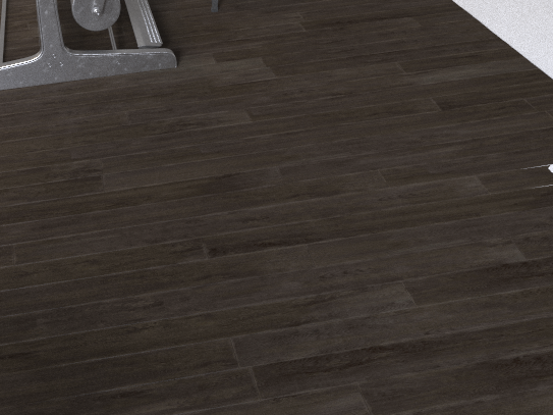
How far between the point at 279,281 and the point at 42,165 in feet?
3.35

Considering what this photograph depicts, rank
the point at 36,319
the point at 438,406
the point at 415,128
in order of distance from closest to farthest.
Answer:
the point at 438,406
the point at 36,319
the point at 415,128

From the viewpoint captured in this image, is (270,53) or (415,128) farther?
(270,53)

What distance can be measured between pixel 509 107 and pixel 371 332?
1324 mm

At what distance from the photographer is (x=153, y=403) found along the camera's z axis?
2103mm

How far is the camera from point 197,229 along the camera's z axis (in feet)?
8.78

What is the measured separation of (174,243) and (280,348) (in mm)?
530

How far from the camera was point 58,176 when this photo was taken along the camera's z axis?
2.94m

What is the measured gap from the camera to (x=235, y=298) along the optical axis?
2414mm

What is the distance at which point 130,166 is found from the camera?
9.81ft

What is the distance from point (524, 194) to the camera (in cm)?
281

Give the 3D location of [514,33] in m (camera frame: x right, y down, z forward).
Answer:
(1.00, -0.74, 3.85)

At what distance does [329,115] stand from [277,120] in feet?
0.62

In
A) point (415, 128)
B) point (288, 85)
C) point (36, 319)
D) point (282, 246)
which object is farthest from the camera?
point (288, 85)

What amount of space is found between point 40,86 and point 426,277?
6.03 feet

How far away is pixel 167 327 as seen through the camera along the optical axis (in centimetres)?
232

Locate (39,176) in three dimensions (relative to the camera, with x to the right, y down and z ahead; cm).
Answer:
(-79, -10, 295)

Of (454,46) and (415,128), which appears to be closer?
(415,128)

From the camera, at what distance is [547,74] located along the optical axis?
3.50m

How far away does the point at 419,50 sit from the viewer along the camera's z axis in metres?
3.72

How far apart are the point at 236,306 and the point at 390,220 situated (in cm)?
58

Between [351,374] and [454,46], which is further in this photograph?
[454,46]

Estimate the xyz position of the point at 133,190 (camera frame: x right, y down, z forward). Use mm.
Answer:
(-455, -54, 2866)
